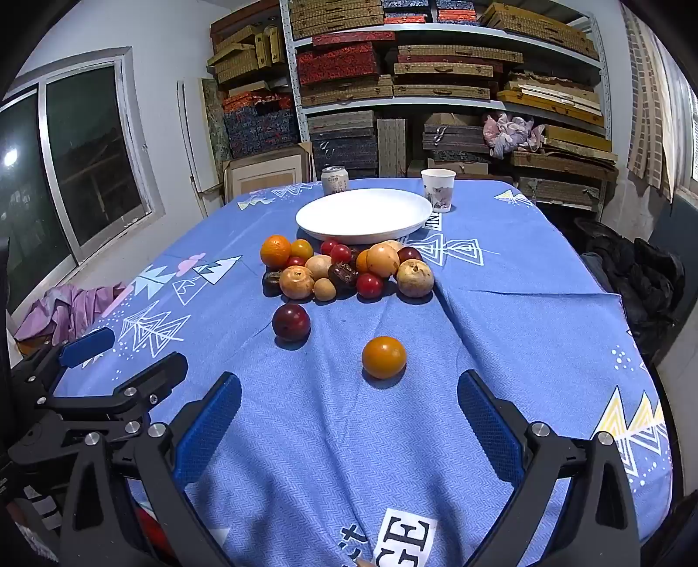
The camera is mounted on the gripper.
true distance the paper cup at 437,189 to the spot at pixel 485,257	205 millimeters
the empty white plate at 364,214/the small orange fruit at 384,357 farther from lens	The empty white plate
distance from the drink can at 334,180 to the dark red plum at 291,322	437 millimeters
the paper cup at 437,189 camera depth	494 millimeters
